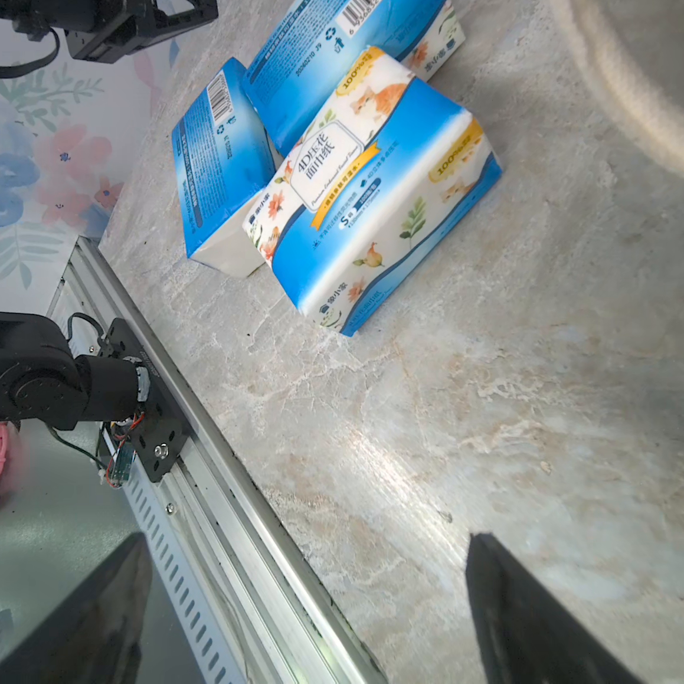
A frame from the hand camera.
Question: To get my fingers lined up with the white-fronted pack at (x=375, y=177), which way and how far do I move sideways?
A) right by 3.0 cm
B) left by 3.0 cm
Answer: A

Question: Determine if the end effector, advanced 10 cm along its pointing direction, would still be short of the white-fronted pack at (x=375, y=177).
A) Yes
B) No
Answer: A

